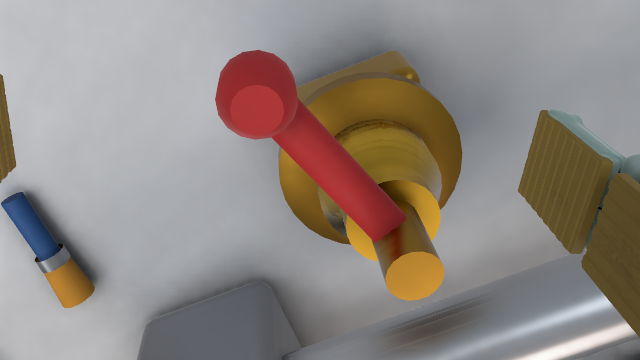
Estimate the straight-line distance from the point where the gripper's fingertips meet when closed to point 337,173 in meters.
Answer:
0.055

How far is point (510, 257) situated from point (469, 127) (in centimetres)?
12.7

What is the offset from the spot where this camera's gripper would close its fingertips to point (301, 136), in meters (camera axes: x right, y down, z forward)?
(0.005, -0.003, 0.041)

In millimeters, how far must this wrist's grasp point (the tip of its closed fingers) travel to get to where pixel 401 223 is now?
92

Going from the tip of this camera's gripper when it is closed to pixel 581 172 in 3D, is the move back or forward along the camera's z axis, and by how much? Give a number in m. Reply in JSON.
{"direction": "back", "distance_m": 0.025}

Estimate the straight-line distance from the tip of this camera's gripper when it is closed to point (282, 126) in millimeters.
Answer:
27

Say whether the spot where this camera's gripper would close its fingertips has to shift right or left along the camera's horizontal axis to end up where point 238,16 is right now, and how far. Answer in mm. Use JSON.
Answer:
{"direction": "left", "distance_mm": 39}

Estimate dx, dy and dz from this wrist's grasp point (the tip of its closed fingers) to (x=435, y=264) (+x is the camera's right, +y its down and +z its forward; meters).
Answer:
(0.063, 0.051, 0.051)

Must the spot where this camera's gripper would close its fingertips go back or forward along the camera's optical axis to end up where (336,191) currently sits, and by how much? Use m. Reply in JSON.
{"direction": "forward", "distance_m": 0.054}

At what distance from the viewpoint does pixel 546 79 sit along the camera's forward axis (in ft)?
1.384

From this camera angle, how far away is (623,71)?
425 mm

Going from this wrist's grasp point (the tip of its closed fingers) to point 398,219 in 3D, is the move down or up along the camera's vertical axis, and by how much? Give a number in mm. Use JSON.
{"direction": "down", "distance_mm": 33}

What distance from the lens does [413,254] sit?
252 millimetres

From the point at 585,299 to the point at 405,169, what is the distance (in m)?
0.168

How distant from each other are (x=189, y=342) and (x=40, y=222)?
0.136 metres

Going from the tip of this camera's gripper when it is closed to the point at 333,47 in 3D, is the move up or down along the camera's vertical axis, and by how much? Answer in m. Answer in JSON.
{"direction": "up", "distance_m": 0.073}

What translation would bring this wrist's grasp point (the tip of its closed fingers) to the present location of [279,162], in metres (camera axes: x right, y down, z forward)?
(-0.010, 0.005, 0.141)

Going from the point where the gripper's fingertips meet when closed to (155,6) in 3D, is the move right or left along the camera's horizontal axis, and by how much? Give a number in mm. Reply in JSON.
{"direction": "left", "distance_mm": 90}

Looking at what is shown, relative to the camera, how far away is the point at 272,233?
45.8 centimetres

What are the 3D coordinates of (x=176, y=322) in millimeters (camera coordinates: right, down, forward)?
(-110, 109, 457)
